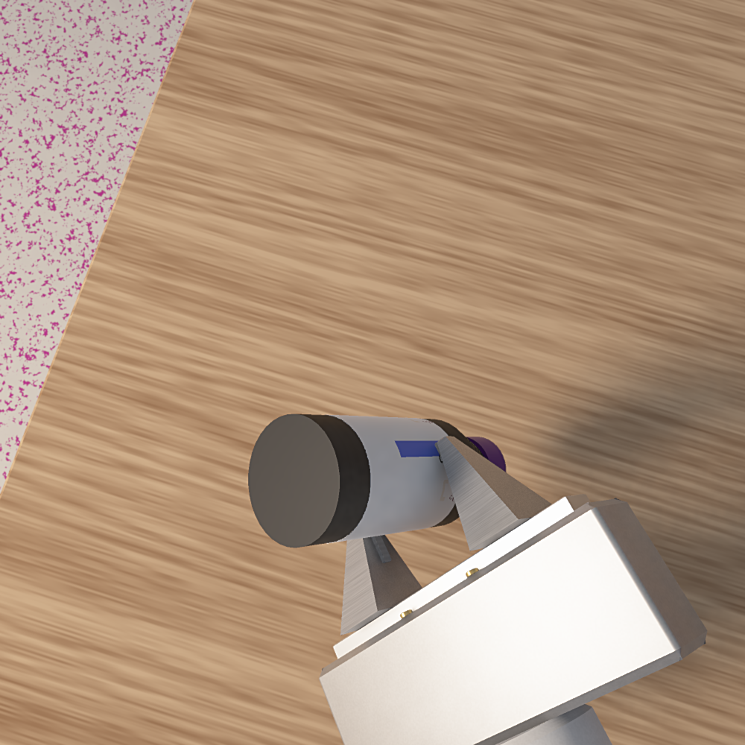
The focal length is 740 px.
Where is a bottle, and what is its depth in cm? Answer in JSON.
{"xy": [353, 477], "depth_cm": 23.7}
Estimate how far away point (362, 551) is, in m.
0.29
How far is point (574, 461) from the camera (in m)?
0.37
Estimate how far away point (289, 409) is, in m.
0.38
